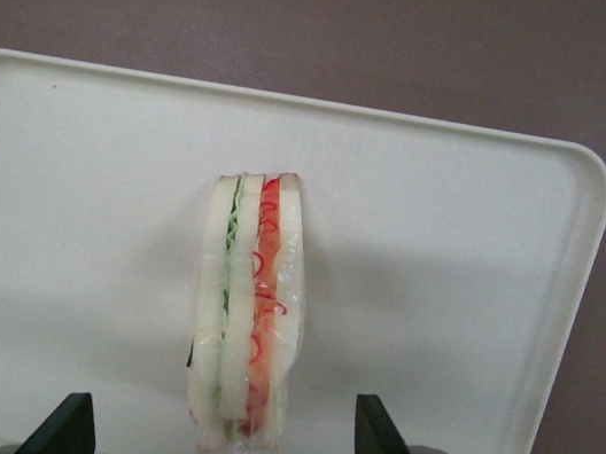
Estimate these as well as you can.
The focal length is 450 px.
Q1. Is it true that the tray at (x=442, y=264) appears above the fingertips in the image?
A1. yes

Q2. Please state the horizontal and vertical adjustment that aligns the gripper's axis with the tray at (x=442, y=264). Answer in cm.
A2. 12.3cm to the right, then 3.0cm up

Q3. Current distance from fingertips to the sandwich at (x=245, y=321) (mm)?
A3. approx. 47mm

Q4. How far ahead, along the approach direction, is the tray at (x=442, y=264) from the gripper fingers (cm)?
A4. approx. 11.3cm

